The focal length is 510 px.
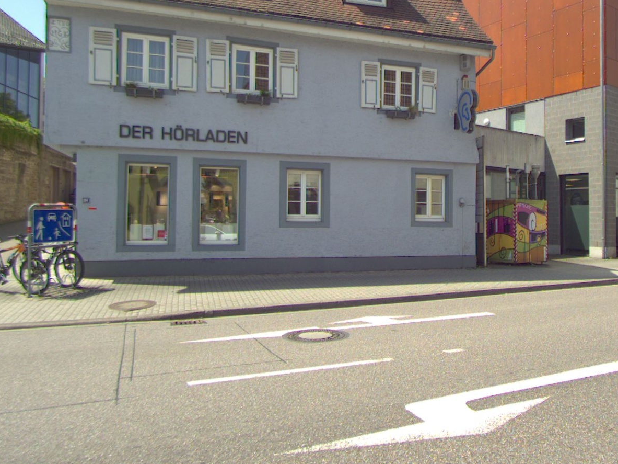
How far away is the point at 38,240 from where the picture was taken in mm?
9825

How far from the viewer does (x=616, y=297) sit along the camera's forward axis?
939 cm

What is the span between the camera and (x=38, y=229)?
386 inches

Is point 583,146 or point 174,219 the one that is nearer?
point 174,219

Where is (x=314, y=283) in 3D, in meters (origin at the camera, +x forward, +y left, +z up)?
(10.82, -0.13, -1.02)

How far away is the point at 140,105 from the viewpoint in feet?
37.8

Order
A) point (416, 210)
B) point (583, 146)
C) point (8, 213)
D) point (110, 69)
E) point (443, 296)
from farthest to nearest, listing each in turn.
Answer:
point (8, 213) > point (583, 146) > point (416, 210) > point (110, 69) > point (443, 296)

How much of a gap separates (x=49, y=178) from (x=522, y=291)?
3007 cm

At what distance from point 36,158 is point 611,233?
28293 millimetres

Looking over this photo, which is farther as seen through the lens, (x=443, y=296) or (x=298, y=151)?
(x=298, y=151)

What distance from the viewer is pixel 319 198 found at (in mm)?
12838

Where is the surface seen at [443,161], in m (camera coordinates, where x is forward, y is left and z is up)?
(13.45, -3.62, 1.80)

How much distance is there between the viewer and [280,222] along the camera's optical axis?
12442mm

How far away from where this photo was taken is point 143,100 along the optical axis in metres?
11.6

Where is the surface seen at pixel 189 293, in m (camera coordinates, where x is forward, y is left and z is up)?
(9.80, 2.19, -1.08)

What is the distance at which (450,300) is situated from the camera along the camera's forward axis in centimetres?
968

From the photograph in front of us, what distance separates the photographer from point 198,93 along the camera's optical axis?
11.8m

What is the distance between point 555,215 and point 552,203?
47 cm

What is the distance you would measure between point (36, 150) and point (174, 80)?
20.9 metres

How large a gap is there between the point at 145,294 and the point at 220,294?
1361 mm

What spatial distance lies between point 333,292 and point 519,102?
1488 centimetres

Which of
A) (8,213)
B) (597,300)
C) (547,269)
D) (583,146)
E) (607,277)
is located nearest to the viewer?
(597,300)

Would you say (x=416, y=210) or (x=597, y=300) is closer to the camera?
(x=597, y=300)
